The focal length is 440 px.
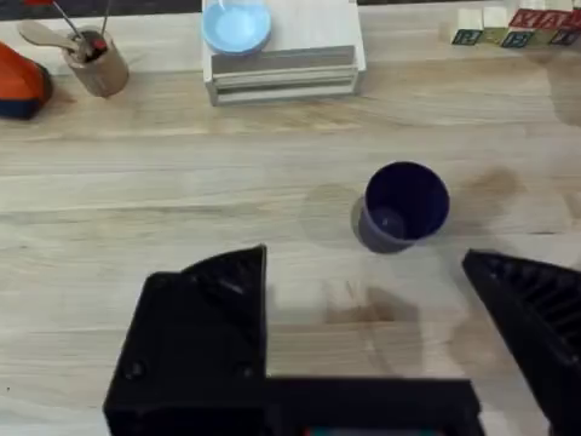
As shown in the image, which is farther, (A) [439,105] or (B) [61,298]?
(A) [439,105]

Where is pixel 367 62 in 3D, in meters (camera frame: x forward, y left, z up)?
(0.567, -0.097, 0.197)

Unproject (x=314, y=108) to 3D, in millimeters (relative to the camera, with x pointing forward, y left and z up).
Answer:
(547, -29, 135)

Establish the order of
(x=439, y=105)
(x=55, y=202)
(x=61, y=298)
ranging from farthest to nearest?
(x=439, y=105) → (x=55, y=202) → (x=61, y=298)

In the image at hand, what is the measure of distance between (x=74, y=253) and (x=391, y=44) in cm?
46.6

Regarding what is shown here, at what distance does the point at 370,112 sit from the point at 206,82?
201 mm

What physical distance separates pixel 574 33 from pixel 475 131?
175 mm

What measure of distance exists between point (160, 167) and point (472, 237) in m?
0.369

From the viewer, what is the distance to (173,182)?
51.6 centimetres

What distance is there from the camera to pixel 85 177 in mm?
515

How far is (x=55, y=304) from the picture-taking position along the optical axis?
1.549ft

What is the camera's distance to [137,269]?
48.5 cm

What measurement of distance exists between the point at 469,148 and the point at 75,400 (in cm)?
52.0

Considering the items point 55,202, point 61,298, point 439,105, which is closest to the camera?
point 61,298

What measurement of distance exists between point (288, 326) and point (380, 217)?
0.160m

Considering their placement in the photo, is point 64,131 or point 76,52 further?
point 64,131

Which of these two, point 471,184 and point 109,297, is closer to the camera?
point 109,297

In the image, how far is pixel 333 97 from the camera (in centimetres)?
55.1

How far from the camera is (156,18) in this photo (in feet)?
1.908

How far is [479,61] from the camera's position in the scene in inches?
22.45

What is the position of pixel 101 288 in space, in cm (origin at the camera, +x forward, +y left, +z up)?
(47.8, 21.0, -7.9)

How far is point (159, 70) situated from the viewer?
559 millimetres

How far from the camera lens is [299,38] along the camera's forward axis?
51.4 cm
